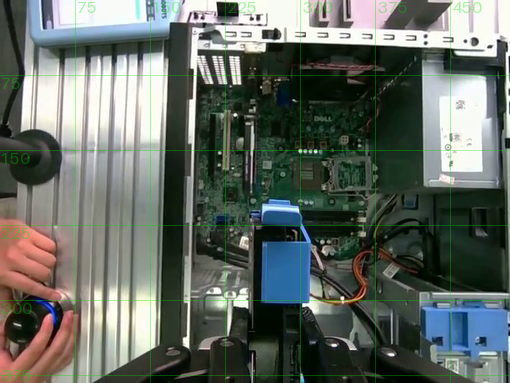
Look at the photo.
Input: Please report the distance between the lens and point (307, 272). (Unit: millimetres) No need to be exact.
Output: 127
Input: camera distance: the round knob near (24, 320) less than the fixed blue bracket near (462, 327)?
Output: no
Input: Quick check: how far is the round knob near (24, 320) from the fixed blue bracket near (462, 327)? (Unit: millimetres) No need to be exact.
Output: 518
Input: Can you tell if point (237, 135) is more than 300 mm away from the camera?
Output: yes
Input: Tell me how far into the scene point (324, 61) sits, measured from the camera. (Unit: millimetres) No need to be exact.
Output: 325
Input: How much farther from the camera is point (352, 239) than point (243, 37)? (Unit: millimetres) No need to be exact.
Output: 148
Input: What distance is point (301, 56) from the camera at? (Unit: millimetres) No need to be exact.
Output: 326
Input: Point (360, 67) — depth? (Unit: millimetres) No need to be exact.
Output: 317
